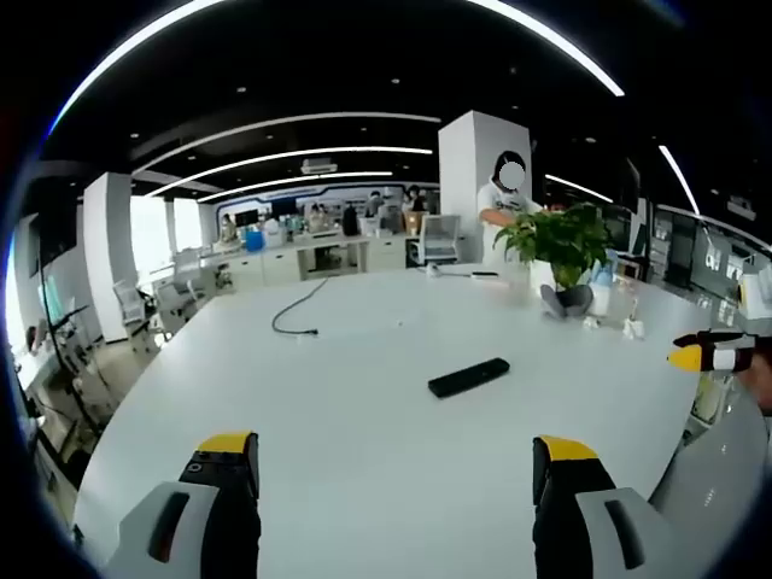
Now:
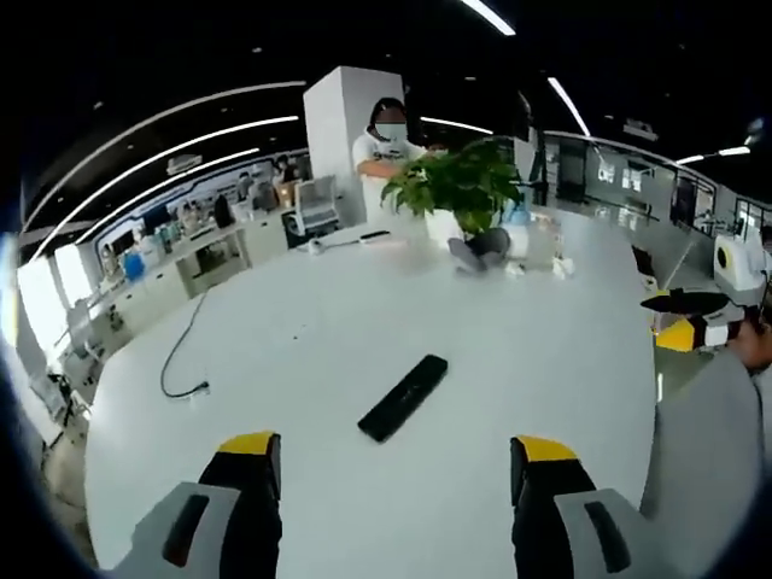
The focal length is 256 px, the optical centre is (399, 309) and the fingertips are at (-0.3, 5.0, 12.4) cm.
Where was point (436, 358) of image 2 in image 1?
[502, 361]
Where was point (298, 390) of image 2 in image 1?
[389, 354]
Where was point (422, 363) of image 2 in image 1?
[492, 361]
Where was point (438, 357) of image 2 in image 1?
[504, 361]
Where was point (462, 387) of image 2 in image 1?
[515, 386]
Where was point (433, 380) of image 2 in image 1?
[495, 374]
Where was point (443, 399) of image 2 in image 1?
[497, 388]
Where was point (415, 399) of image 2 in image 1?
[477, 381]
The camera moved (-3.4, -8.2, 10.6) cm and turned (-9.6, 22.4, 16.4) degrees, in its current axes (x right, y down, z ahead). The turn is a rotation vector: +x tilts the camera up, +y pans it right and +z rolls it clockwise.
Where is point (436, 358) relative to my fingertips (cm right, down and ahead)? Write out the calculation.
Same point in image 1: (502, 361)
Lens distortion: small
Corrected for the turn = (502, 361) rotated by (9.6, -22.4, -16.4) degrees = (401, 300)
Disparity in y = 300 - 358 = -58 px
Pixels from centre = 300 - 309 = -9 px
Depth = (focal length * move down - pixels from centre * move ahead) / disparity = (256 * (-8.2) - (-9) * 10.6) / (-58) = (-2099.2 - (-95.4)) / (-58) = -2003.8 / (-58) = 34.5 cm
Right of the camera ≈ 5.1 cm
Down from the camera ≈ 6.8 cm
From the fingertips = (right, down, depth) - fingertips = (5.1, 6.8, 34.5) - (-0.3, 5.0, 12.4) = (5.4, 1.8, 22.1) cm
Between the fingers? no
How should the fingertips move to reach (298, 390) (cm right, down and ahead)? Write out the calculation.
Same point in image 1: (389, 354)
Lens distortion: too large to triangulate
Estimated depth ≈ 34.0 cm
Right of the camera ≈ -14.7 cm
Down from the camera ≈ 11.7 cm
From the fingertips = (right, down, depth) - fingertips = (-14.7, 11.7, 34.0) - (-0.3, 5.0, 12.4) = (-14.4, 6.7, 21.6) cm
Between the fingers? no
